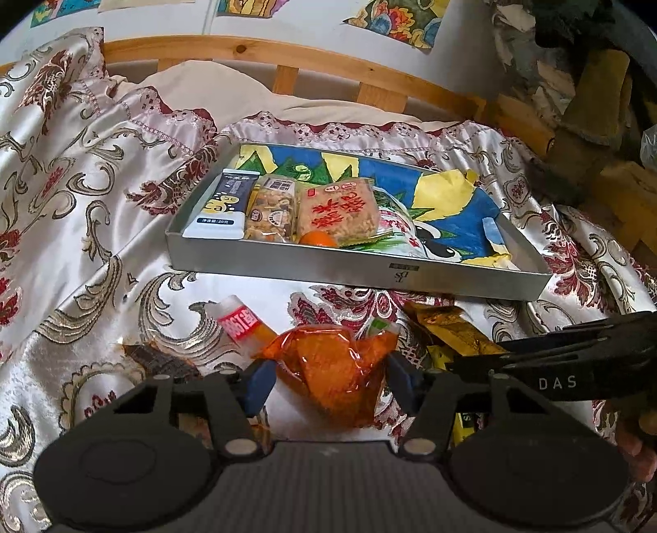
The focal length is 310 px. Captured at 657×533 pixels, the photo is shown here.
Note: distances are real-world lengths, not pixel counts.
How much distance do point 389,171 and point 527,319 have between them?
0.279 meters

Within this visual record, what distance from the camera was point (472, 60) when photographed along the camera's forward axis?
23.13 inches

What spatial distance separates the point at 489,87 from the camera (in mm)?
641

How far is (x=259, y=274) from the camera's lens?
0.225 metres

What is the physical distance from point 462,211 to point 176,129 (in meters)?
0.438

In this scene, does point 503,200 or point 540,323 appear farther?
point 503,200

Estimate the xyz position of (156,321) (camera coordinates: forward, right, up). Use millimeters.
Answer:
(172, -112, -24)

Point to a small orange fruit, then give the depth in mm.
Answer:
[316, 239], 232 mm

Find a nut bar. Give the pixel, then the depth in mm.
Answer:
(270, 209), 253 mm

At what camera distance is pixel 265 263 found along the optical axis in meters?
0.220

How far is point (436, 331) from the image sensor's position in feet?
0.755

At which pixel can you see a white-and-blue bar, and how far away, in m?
(223,205), 0.234 m

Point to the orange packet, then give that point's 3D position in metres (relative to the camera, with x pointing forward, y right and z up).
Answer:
[335,367], at (0.147, 0.002, -0.041)

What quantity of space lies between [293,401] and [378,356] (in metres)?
0.058

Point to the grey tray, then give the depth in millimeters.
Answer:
(353, 273), 232 millimeters

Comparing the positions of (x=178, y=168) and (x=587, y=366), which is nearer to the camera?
(x=587, y=366)

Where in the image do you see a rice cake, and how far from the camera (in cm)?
(339, 211), 26.6 cm

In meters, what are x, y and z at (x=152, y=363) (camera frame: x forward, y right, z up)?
(0.150, -0.104, -0.046)

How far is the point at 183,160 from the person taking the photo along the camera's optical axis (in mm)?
369

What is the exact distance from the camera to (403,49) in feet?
1.849

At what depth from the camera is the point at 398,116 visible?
0.575 meters

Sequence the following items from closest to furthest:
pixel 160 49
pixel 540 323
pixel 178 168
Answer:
pixel 540 323
pixel 178 168
pixel 160 49

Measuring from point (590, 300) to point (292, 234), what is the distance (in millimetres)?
404
